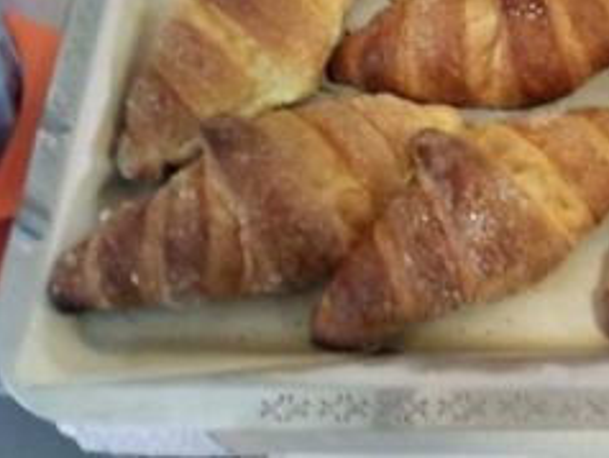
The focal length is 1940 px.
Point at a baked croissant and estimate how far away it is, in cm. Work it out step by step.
Location: (252, 208)
Endpoints: (52, 300), (451, 111)
Size in pixels = √((451 - 52)² + (300 - 111)²) = 441 px
Actual size ≈ 14.5 cm
Distance from the camera = focal length · actual size / size in pixels = 1940 · 14.5 / 441 = 63.8 cm
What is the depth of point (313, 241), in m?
0.633
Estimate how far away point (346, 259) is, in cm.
63.5
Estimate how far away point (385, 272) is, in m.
0.625
